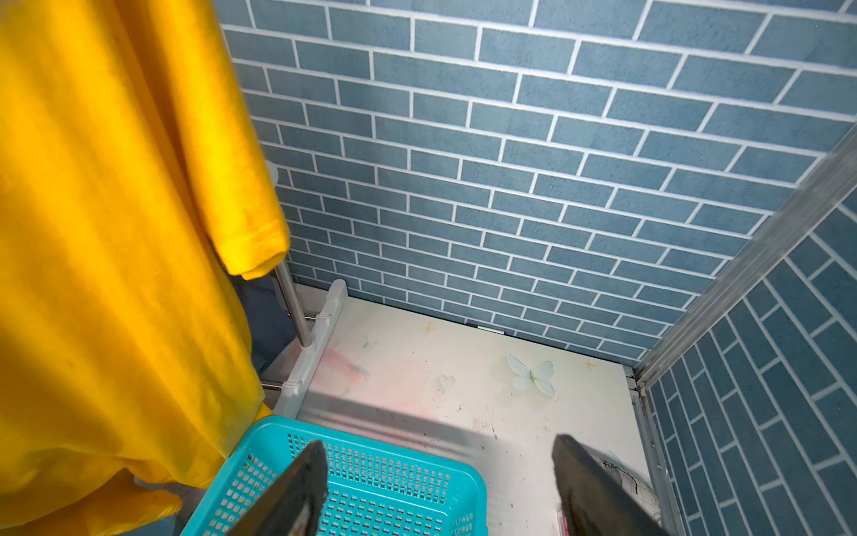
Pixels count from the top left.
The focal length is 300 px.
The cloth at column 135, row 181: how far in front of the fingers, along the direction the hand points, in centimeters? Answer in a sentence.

The fingertips would draw level with the cloth at column 135, row 181 after a forward move of 15.3 centimeters.

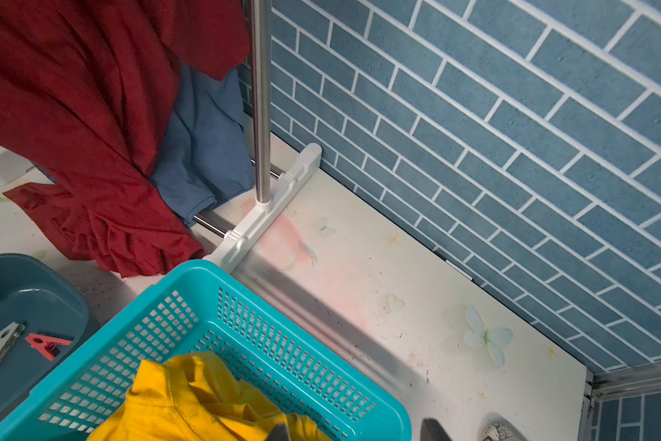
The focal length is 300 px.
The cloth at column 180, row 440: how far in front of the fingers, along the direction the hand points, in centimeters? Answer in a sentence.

The fingertips would draw level with the cloth at column 180, row 440 after a forward move of 12.7 centimeters.

